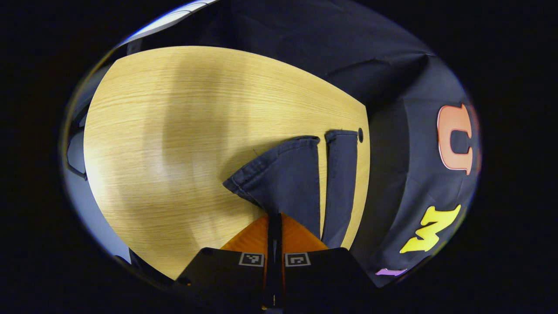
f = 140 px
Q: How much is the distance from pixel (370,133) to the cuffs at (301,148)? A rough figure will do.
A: About 46 cm apart.
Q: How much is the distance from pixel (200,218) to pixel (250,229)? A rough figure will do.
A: About 6 cm apart.
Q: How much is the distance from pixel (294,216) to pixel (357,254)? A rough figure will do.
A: About 77 cm apart.
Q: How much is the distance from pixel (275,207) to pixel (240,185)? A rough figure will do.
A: About 6 cm apart.
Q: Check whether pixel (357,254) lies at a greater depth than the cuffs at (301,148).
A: yes
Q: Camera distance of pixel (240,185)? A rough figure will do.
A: 15 cm from the camera.
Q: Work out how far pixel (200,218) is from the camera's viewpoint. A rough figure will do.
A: Close to 12 cm.
